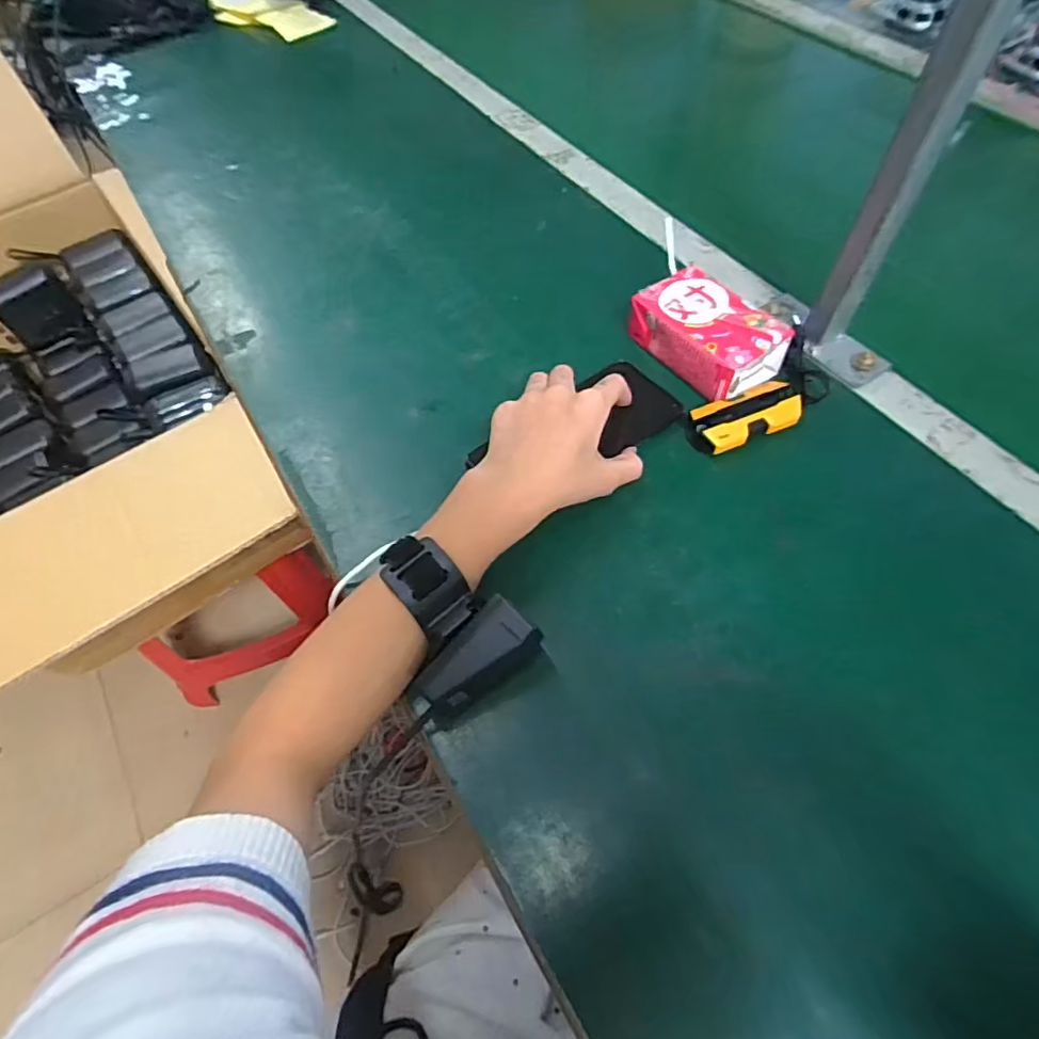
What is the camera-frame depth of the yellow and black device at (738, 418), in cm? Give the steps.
Edge pixels: (688, 438), (804, 396)
Real size across the view: about 8.9 cm
Size in pixels = sqrt((804 - 688)^2 + (438 - 396)^2) = 123 px
Focal length: about 610 px
Distance = focal length * real size / size in pixels = 610 * 8.9 / 123 = 44.1 cm
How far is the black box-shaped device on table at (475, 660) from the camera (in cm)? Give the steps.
Edge pixels: (522, 616), (426, 713)
Real size across the view: about 7.5 cm
Size in pixels = sqrt((522 - 426)^2 + (713 - 616)^2) = 136 px
Distance = focal length * real size / size in pixels = 610 * 7.5 / 136 = 33.6 cm
